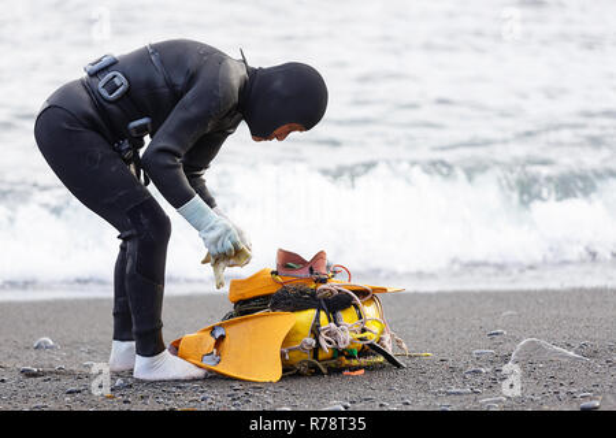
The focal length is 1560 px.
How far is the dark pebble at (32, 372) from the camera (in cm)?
882.0
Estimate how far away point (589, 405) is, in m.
5.977
